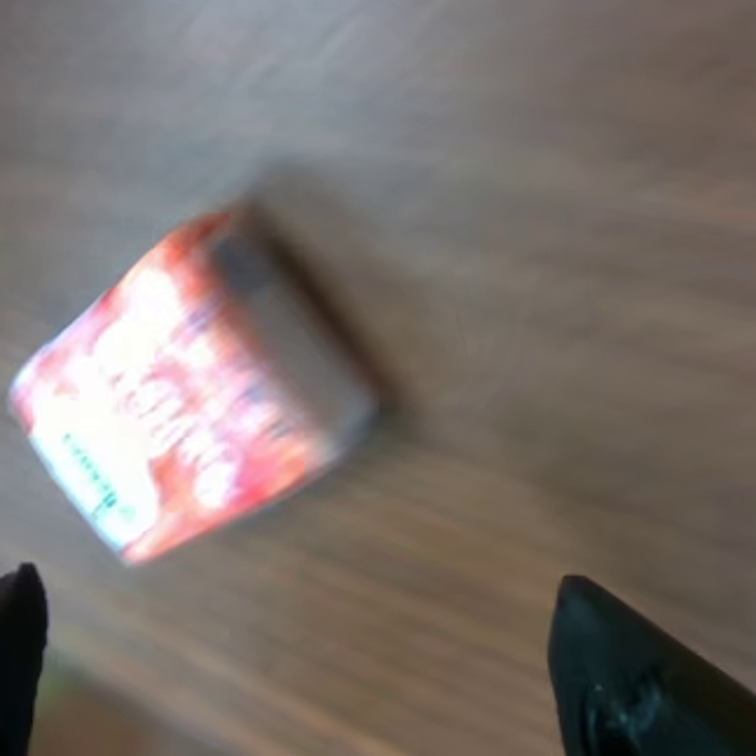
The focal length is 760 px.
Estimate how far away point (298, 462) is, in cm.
15.1
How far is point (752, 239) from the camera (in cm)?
12.2
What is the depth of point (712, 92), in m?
0.117
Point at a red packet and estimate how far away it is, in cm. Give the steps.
Position in the image: (193, 401)
Endpoints: (107, 294), (266, 502)
Size in the image = sqrt((266 - 107)^2 + (502 - 294)^2) = 262 px
Actual size ≈ 5.5 cm
Distance from the camera = focal length * actual size / size in the image = 760 * 5.5 / 262 = 16.0 cm
